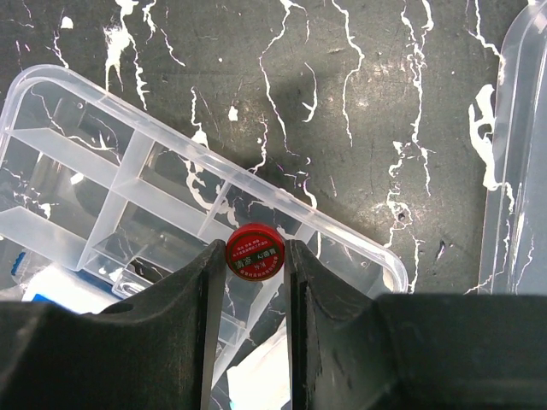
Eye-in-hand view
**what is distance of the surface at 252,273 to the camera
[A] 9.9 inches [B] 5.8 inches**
B

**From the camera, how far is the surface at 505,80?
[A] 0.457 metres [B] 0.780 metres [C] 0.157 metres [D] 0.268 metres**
C

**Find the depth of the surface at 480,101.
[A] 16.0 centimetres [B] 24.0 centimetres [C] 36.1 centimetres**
A

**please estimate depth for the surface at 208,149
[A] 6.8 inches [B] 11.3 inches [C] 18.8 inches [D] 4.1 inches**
A

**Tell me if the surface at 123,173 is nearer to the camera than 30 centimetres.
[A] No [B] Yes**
B

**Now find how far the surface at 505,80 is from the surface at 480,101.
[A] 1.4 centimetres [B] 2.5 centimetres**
A

